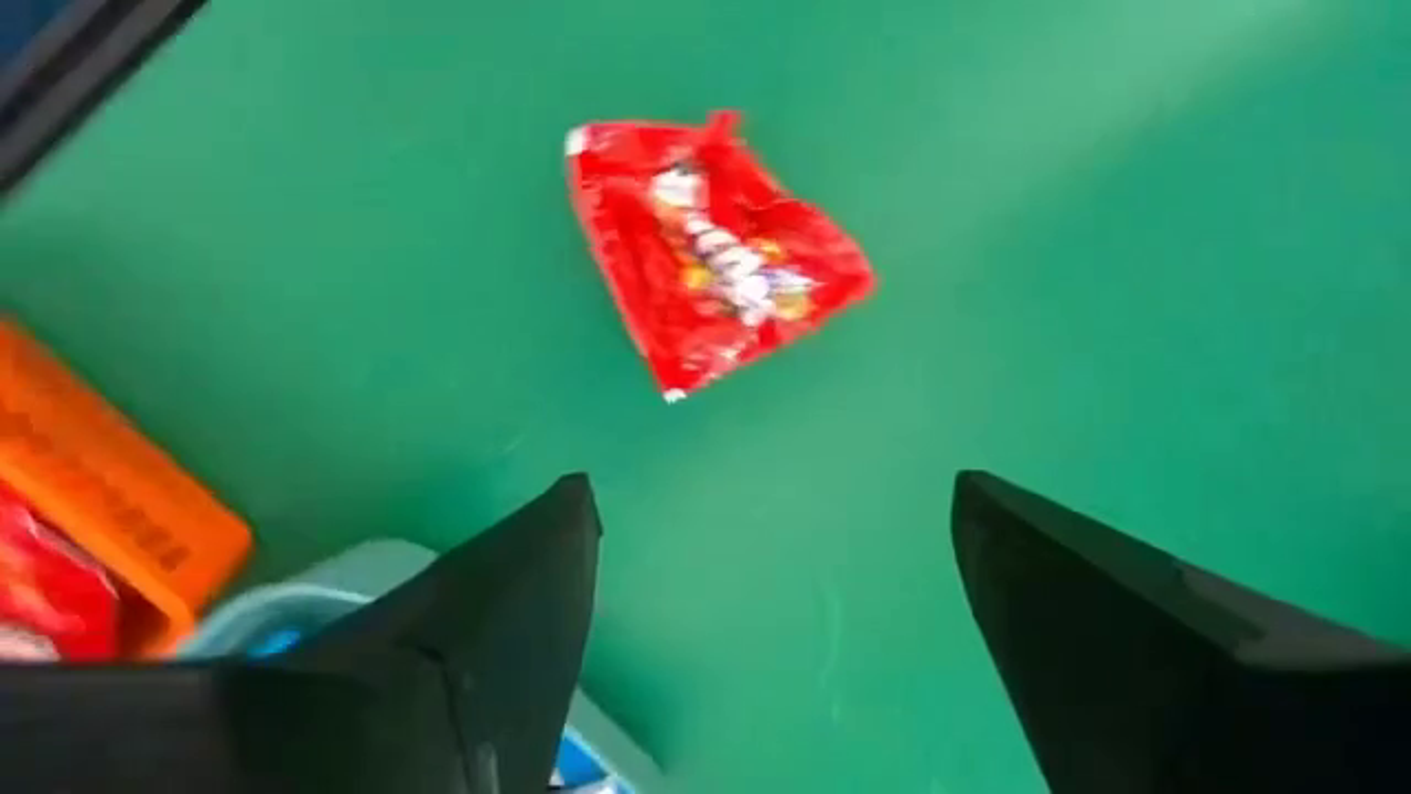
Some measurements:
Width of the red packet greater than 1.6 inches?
Yes
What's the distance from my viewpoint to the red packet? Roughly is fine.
About 8 inches
